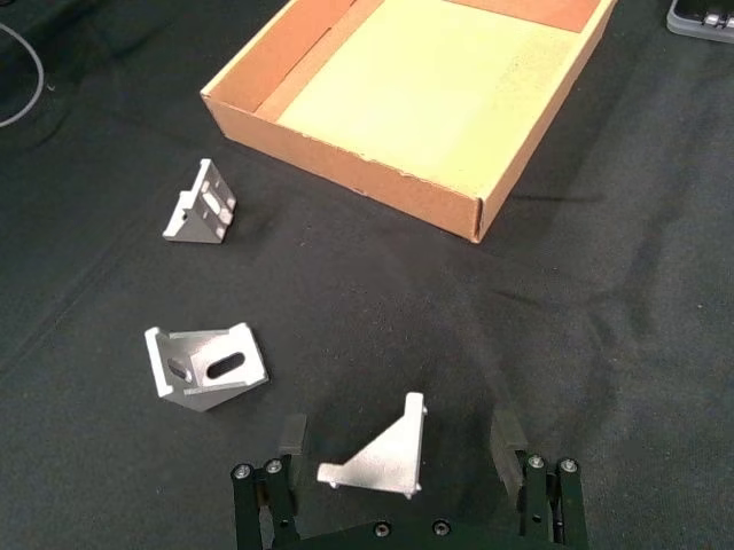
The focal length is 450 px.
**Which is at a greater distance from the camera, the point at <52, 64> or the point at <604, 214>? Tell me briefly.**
Probably the point at <52, 64>.

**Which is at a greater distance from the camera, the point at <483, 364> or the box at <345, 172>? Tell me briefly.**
Probably the box at <345, 172>.

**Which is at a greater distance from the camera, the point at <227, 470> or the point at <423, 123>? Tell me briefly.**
Probably the point at <423, 123>.

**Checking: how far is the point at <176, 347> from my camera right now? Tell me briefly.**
That's 22.6 cm.

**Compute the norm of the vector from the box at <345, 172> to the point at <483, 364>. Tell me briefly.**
I get 13.8 cm.

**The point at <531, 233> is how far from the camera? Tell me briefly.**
I'd estimate 25.9 cm.

